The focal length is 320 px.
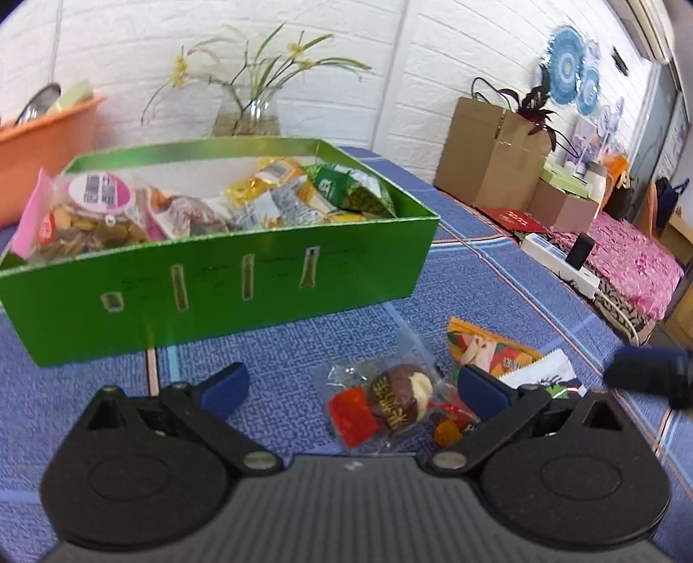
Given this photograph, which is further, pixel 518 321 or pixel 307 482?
pixel 518 321

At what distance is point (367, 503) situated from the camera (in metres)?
0.048

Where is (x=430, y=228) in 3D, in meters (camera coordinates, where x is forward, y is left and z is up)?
(0.213, -0.049, 0.040)

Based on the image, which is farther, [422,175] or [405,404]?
[422,175]

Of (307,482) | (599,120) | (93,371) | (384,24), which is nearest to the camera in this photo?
(307,482)

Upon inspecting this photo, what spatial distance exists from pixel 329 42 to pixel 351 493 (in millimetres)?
662

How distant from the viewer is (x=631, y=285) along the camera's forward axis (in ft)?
2.168

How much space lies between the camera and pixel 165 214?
6.01 inches

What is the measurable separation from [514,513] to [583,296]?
2.070ft

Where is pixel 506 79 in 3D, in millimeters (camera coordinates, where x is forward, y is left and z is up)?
(688, -414, 579)

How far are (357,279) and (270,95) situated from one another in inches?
14.84

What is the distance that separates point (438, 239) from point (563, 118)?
1.015 metres

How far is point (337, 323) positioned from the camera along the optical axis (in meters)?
0.215

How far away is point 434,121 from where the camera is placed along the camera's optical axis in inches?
27.36

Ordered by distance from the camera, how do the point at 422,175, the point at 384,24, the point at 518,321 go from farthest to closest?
the point at 422,175
the point at 384,24
the point at 518,321

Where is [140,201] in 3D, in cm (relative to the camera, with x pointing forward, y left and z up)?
(14.2, 11.8, 4.7)

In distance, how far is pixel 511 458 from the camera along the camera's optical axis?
0.054 metres

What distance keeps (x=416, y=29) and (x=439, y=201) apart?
426 mm

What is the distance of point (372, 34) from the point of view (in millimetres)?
496

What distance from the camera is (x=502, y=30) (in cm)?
57.8

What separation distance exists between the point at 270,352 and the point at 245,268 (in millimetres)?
53

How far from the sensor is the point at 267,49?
440mm
